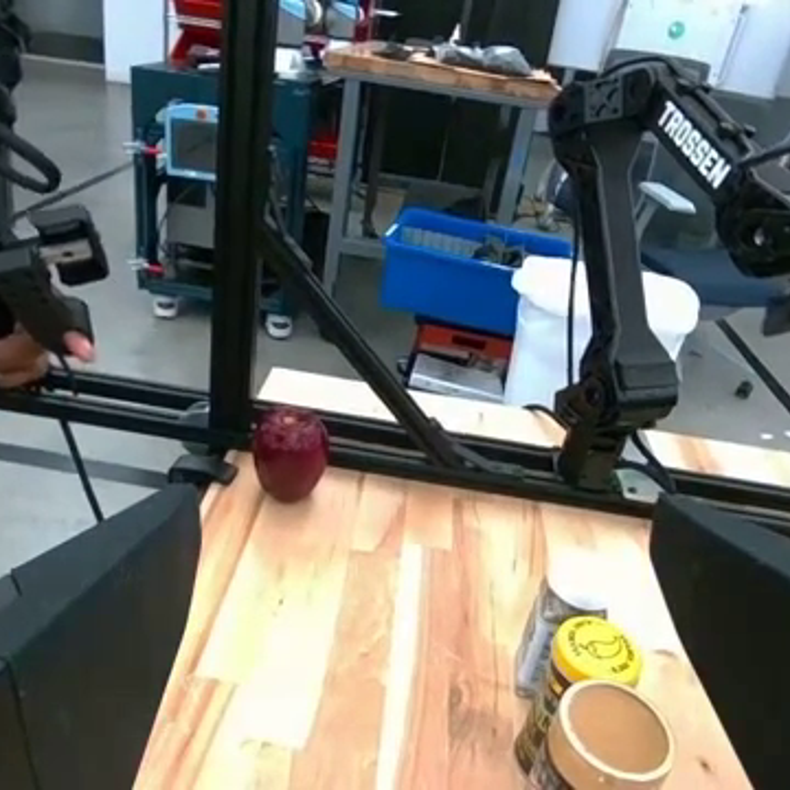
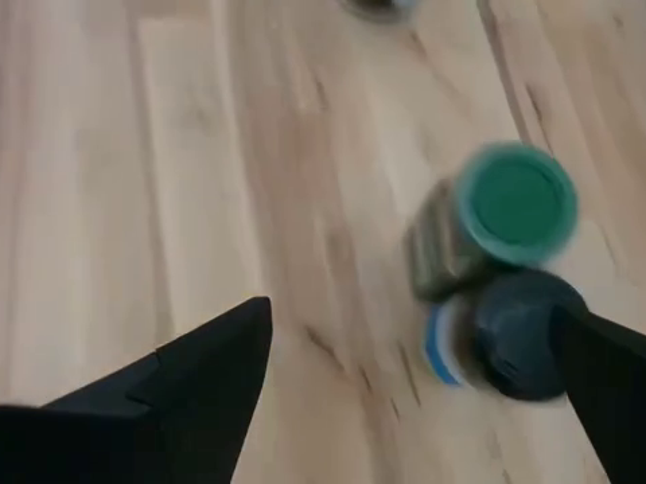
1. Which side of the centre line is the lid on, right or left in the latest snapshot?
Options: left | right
right
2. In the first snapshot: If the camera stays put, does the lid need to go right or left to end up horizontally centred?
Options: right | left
left
